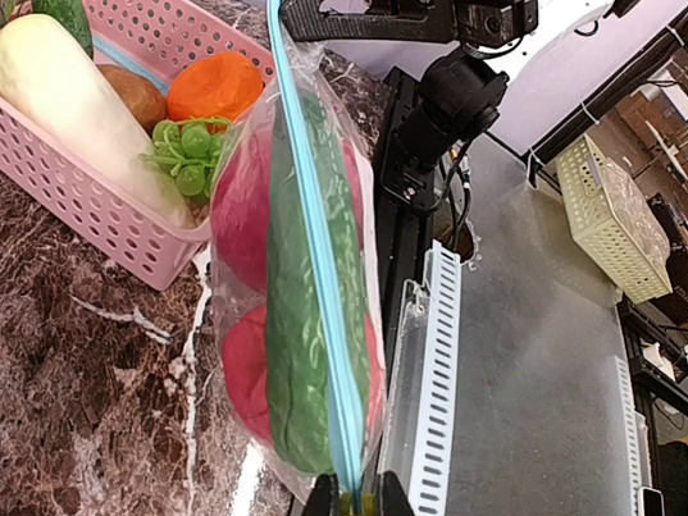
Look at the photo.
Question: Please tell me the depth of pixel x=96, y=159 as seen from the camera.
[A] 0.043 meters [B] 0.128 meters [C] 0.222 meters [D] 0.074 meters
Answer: [C] 0.222 meters

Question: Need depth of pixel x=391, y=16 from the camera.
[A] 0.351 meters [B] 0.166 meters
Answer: [B] 0.166 meters

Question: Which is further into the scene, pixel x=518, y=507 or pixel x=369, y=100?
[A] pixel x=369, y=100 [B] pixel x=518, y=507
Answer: [A] pixel x=369, y=100

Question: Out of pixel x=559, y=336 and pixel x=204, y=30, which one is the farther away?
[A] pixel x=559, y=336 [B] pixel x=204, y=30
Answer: [A] pixel x=559, y=336

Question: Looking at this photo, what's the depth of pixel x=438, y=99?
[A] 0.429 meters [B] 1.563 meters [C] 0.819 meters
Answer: [A] 0.429 meters

